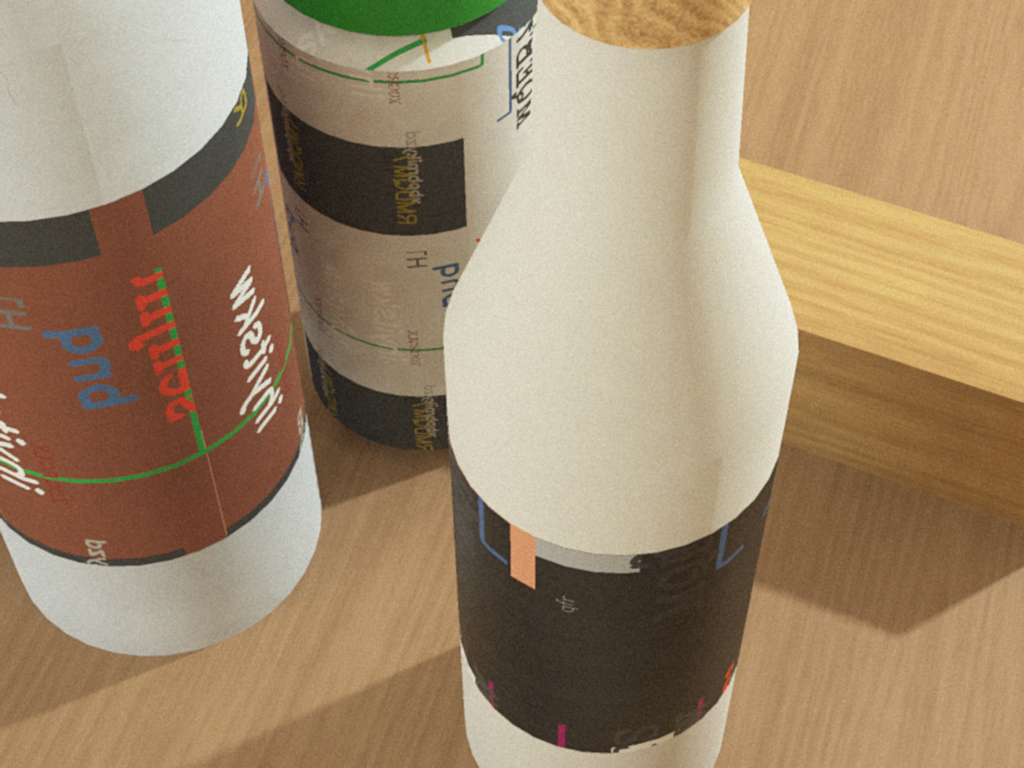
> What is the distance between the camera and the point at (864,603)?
42.5 cm
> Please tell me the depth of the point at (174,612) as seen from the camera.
40.3 cm
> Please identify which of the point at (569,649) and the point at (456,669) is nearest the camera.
The point at (569,649)
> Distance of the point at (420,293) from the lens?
39.8 cm
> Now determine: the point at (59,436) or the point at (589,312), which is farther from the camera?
The point at (59,436)
